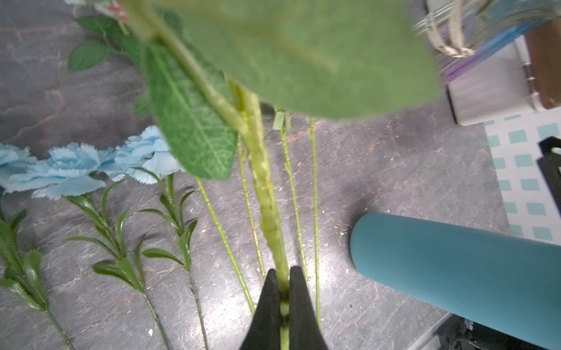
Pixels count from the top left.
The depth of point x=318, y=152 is 321 millimeters.
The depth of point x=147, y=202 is 224 millimeters.
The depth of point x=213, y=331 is 235 millimeters.
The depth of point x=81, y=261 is 198 millimeters.
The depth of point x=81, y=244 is 199 millimeters.
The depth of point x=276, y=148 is 293 millimeters.
